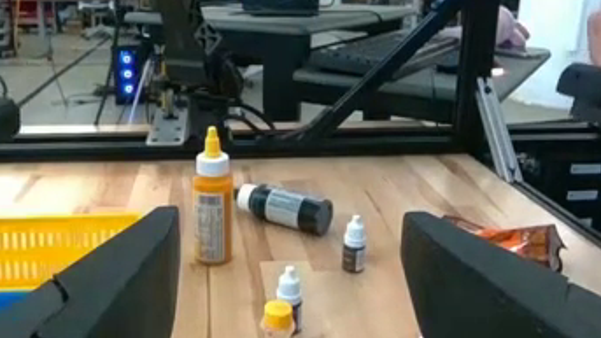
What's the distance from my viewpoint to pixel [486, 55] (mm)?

760

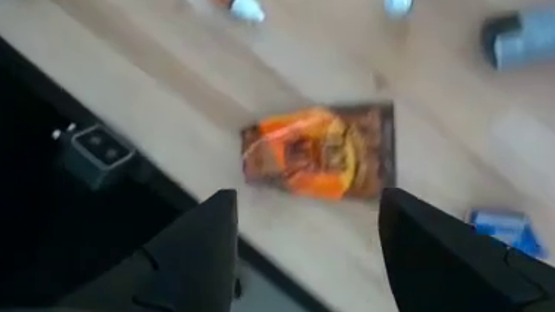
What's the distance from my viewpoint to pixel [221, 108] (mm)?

412

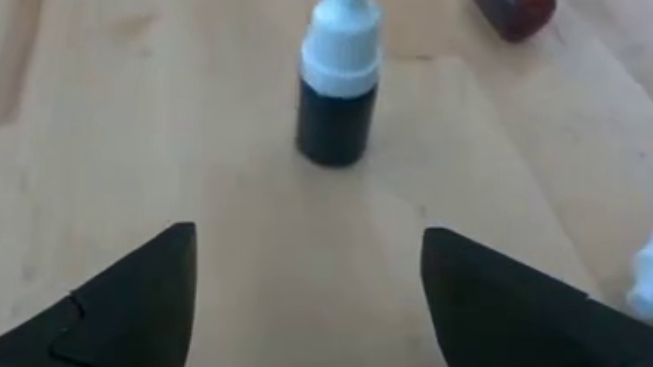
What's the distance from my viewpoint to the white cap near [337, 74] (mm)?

124

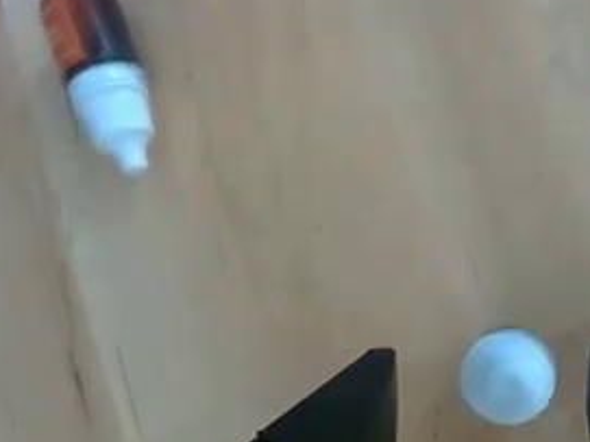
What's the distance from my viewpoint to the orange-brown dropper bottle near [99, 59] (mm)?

186

